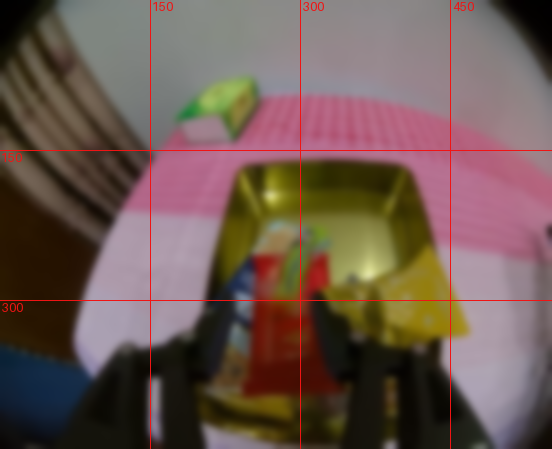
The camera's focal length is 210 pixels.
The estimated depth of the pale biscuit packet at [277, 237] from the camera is 8 inches.
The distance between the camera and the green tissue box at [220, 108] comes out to 10 inches.
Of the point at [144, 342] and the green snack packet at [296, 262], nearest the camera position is the green snack packet at [296, 262].
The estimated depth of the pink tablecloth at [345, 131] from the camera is 11 inches.
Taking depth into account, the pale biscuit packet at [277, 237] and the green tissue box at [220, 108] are 8 inches apart.
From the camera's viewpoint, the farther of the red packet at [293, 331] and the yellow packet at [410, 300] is the red packet.
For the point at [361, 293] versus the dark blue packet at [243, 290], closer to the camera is the point at [361, 293].
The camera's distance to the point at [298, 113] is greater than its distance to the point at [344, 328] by 9 inches.
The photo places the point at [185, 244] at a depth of 9 inches.
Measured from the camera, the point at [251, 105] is 13 inches away.
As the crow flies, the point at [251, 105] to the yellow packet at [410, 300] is 15 inches.
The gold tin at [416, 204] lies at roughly 6 inches from the camera.
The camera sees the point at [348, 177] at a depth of 8 inches.
